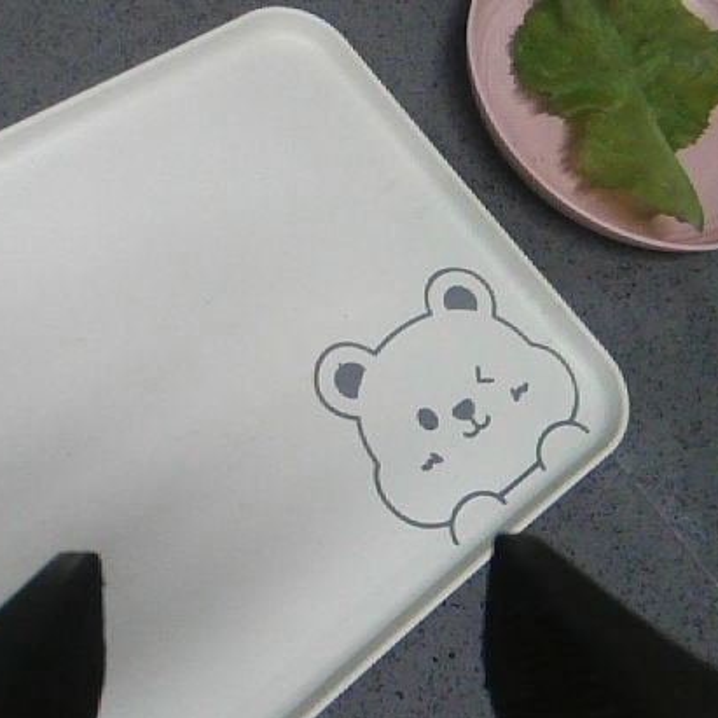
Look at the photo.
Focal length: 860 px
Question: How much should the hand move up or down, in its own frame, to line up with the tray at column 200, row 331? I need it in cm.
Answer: 4.3 centimeters down

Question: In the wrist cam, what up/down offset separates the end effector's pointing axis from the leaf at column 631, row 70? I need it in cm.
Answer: 5.7 centimeters up

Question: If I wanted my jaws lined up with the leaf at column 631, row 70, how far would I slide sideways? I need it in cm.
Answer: 18.2 centimeters to the right

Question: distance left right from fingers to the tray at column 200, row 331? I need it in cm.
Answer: 3.5 centimeters to the left

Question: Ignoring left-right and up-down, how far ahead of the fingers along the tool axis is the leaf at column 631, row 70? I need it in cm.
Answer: 37.5 centimeters

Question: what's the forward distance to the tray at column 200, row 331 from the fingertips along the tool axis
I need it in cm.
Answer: 25.3 centimeters

